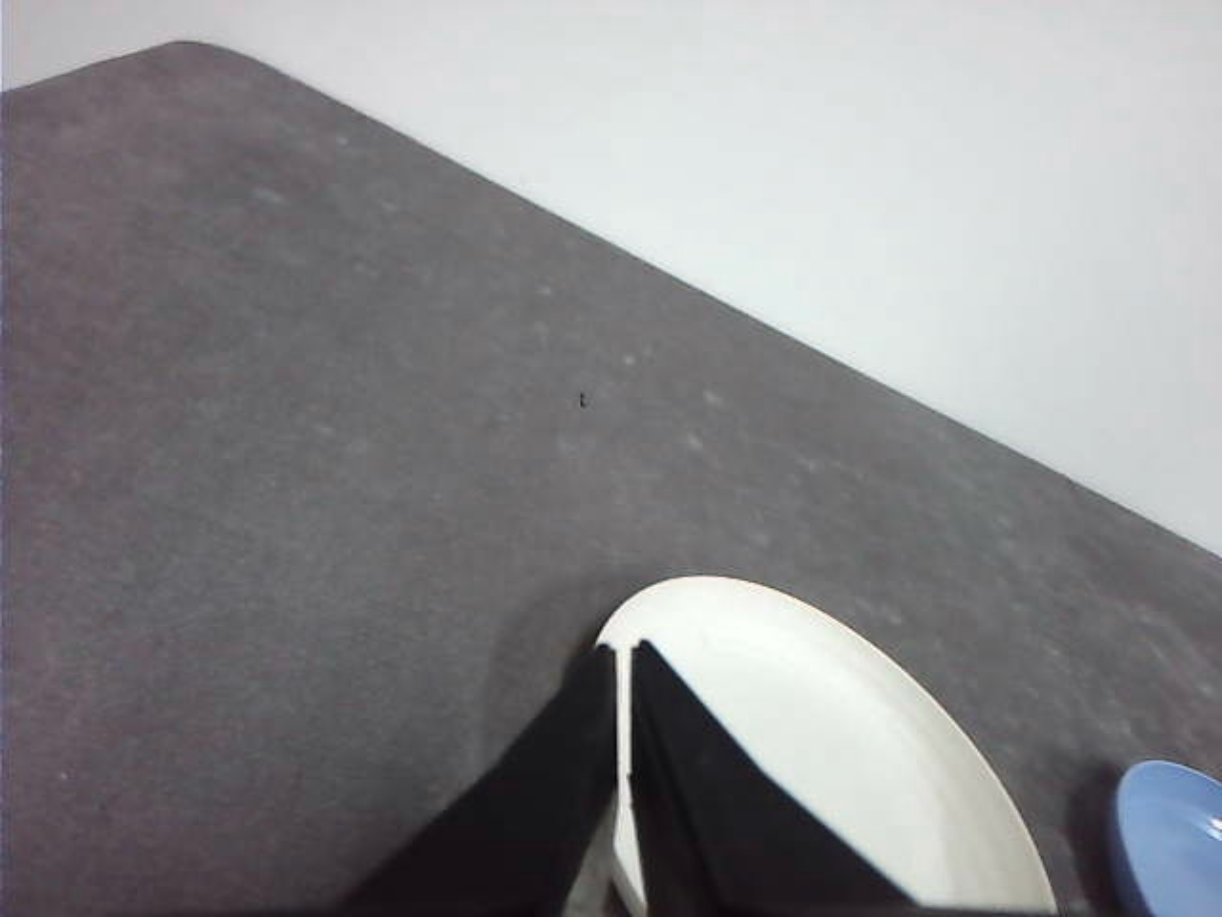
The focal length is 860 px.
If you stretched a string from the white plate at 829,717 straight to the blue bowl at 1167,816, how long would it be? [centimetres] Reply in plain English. 21.2 cm or so.
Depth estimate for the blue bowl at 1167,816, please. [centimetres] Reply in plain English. Approximately 44.9 cm.
